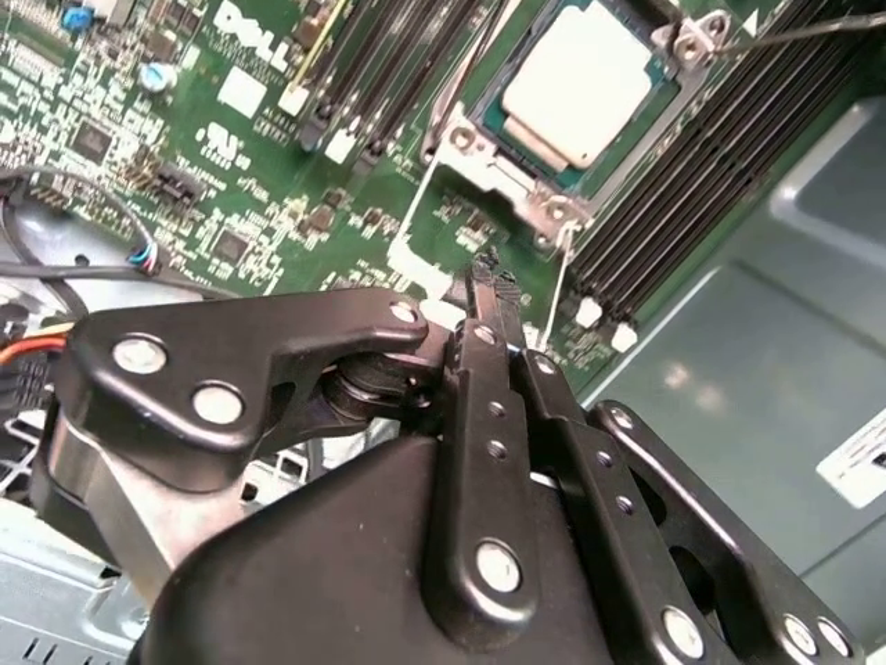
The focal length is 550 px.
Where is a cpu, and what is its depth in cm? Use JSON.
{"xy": [589, 82], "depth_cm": 18.9}
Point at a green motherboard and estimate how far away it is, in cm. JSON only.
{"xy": [263, 208], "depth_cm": 20.9}
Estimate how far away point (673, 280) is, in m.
0.231
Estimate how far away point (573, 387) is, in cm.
25.4
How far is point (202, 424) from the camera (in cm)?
6.5
